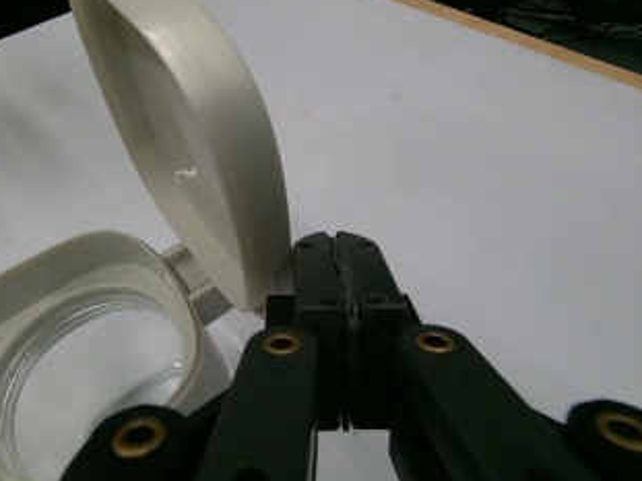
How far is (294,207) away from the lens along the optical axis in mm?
285

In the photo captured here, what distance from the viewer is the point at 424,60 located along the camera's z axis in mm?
382

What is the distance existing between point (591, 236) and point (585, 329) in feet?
0.208

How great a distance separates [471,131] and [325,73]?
13.1 centimetres

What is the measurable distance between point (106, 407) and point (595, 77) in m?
0.409

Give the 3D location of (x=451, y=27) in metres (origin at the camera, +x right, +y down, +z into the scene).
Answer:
(0.118, -0.194, 0.413)

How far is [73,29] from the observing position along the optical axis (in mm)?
438

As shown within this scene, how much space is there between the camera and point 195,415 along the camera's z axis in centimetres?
6.4

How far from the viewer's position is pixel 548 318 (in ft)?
0.773

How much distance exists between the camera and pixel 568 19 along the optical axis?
164.6 centimetres

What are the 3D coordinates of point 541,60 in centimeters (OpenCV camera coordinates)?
(18.1, -14.8, 37.7)

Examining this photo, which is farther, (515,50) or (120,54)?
(515,50)

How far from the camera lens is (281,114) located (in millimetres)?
343

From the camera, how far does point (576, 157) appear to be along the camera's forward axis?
307 mm

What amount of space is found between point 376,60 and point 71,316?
12.67 inches

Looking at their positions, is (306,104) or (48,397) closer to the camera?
(48,397)

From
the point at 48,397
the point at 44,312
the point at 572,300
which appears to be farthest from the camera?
the point at 572,300

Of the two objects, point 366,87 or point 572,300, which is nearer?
point 572,300

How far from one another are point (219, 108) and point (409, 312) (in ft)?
0.169

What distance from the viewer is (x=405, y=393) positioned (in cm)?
7.0

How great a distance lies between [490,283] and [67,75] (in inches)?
15.31

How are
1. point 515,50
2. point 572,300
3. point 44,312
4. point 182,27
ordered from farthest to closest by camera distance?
point 515,50
point 572,300
point 44,312
point 182,27

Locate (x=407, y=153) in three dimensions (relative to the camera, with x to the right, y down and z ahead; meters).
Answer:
(0.059, -0.060, 0.312)
